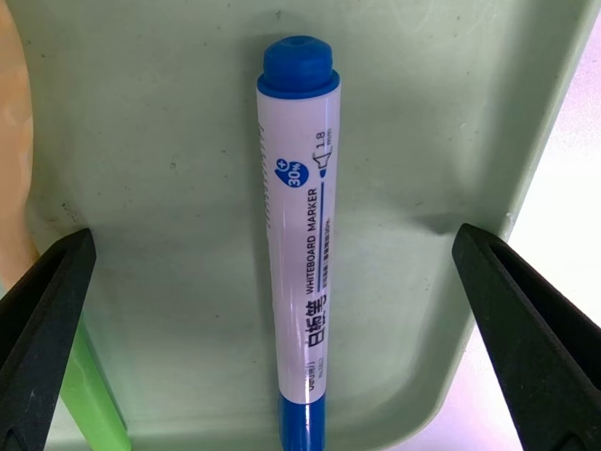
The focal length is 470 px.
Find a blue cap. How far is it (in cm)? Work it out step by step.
Location: (298, 78)
Edges: (263, 67), (332, 67)
Span in pixels = 332 - 263 = 69 px
True span ≈ 1.2 cm
Distance = focal length × true span / span in pixels = 470 × 1.2 / 69 = 8.2 cm
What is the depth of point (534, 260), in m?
0.138
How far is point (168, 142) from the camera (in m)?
0.107
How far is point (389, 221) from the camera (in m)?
0.124
